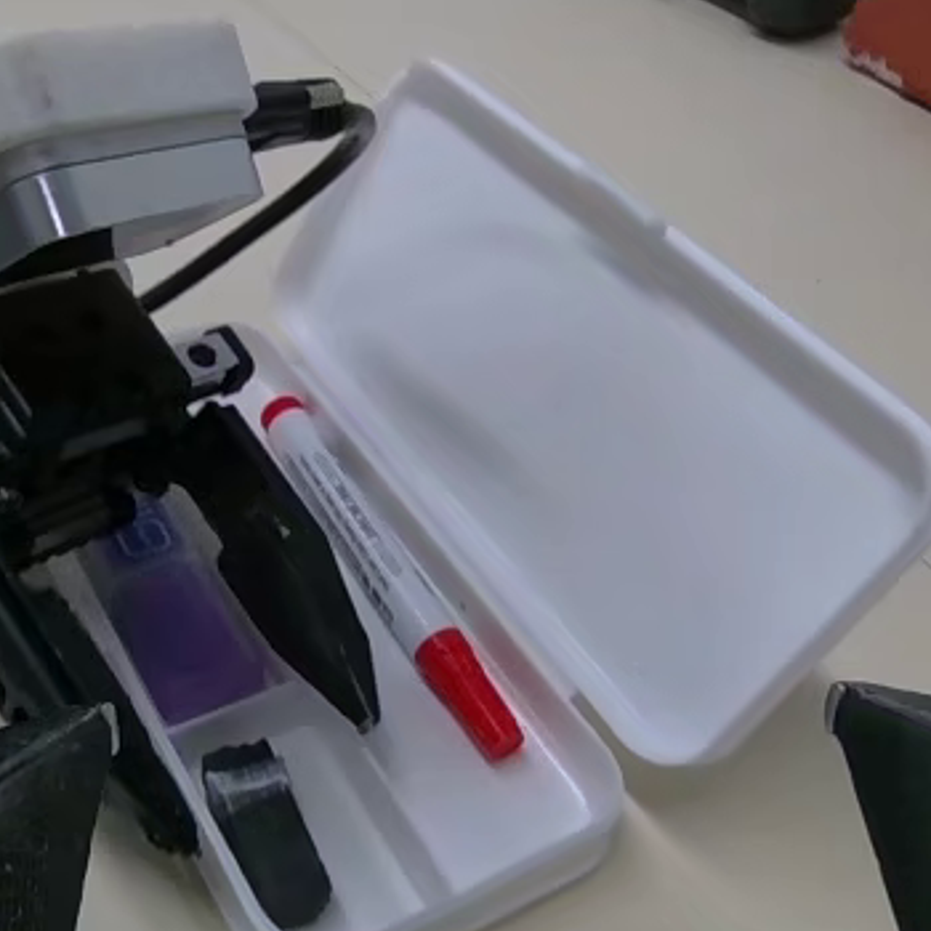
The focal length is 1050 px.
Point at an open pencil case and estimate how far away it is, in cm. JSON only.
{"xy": [655, 458], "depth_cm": 22.7}
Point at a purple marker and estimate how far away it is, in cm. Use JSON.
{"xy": [176, 626], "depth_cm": 24.9}
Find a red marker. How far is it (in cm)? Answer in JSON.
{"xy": [371, 570], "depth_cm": 26.8}
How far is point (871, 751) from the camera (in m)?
0.10
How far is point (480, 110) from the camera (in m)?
0.26
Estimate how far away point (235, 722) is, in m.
0.23
